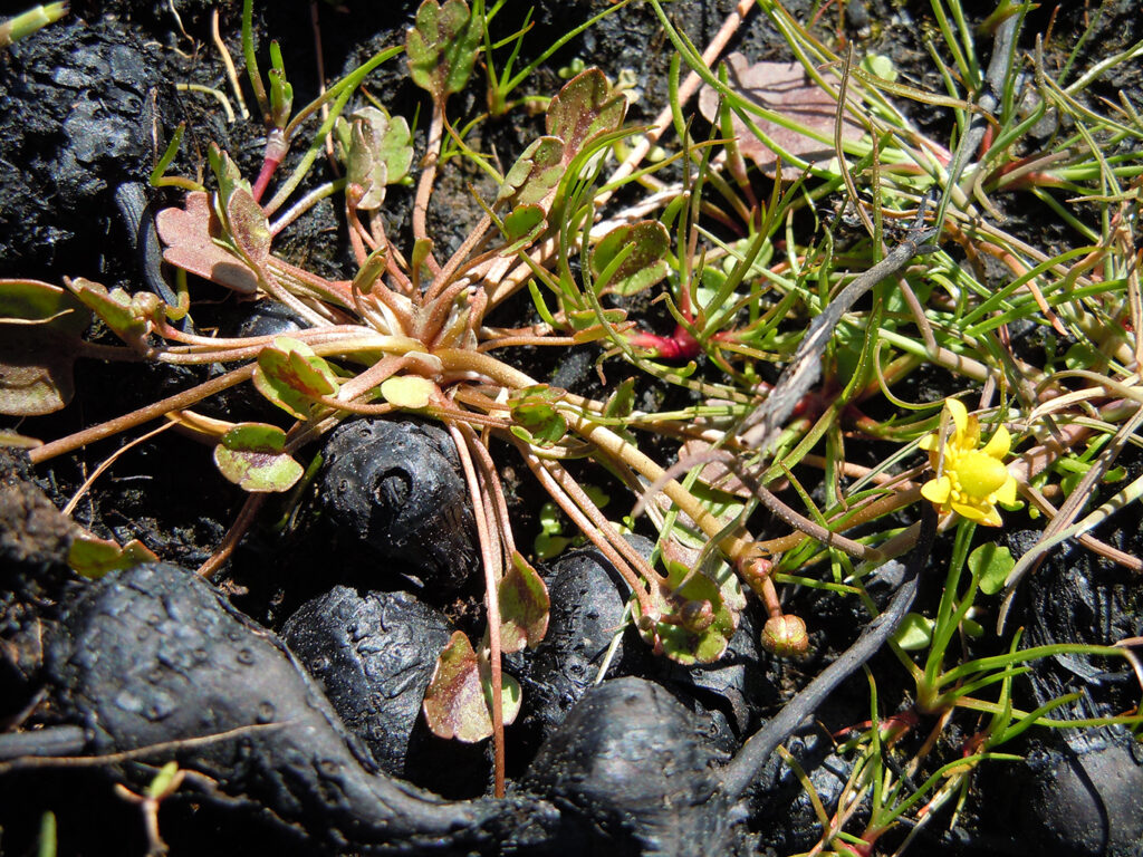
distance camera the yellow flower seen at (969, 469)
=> Looks like 0.077 metres.
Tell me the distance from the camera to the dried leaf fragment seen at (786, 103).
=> The dried leaf fragment seen at (786, 103) sits about 0.102 metres away.
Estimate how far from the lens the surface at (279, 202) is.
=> Roughly 0.093 metres from the viewpoint.
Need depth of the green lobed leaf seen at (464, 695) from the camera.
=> I'd estimate 0.080 metres.
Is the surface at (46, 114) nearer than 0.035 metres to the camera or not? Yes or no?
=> no
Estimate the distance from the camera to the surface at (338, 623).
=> I'd estimate 0.082 metres.
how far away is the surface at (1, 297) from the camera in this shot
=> Looks like 0.080 metres.
